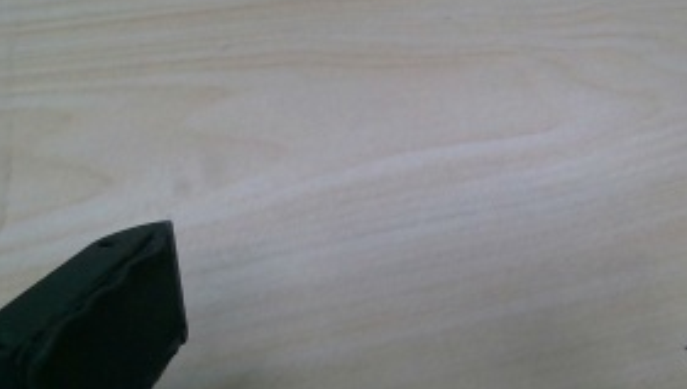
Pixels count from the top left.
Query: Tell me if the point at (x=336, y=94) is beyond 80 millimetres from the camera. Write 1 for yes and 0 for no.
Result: 1
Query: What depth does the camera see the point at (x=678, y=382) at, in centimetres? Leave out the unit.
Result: 11.2
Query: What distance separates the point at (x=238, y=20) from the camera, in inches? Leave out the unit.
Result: 6.6
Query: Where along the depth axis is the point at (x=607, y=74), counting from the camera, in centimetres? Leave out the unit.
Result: 16.0
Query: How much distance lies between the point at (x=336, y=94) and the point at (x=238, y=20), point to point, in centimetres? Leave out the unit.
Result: 4.2
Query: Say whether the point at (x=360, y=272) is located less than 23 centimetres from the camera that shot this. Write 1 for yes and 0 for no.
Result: 1
